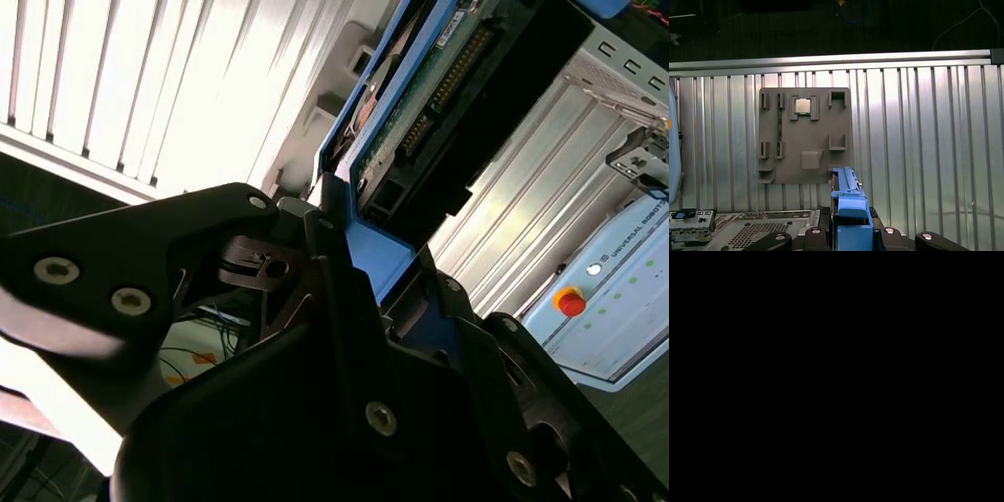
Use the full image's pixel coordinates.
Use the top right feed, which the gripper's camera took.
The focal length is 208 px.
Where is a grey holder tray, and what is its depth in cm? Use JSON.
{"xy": [805, 136], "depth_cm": 46.5}
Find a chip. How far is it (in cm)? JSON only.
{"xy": [803, 106], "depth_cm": 45.6}
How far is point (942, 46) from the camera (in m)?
1.325
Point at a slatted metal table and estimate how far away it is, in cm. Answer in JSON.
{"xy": [920, 131], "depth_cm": 47.7}
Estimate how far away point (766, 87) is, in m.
0.469
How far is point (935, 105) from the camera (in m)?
0.480
